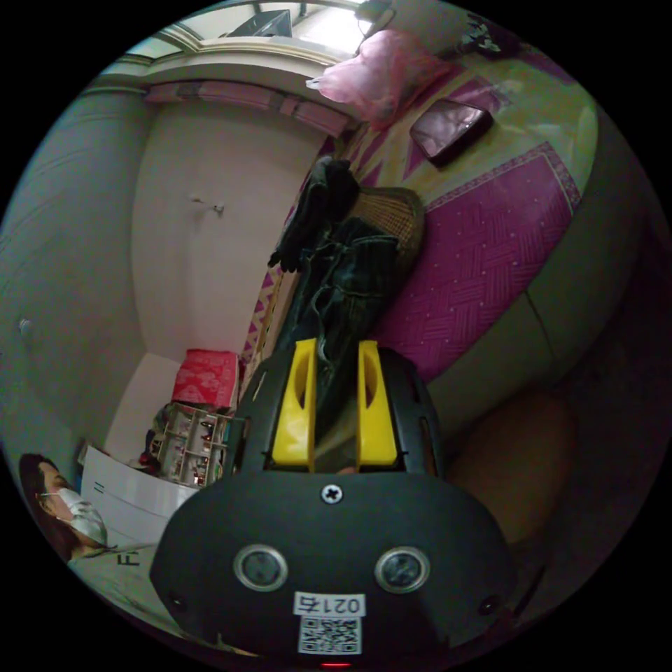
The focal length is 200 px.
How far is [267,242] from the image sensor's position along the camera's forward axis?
8.605 feet

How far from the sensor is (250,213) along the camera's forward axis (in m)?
2.279

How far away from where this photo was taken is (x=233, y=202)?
2.114 metres

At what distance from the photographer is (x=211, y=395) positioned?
364.4cm

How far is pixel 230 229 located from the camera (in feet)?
7.819

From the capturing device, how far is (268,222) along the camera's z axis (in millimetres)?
2408

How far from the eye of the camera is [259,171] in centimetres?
187.5

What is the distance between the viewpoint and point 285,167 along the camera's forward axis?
1887mm

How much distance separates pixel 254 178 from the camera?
1.932 metres
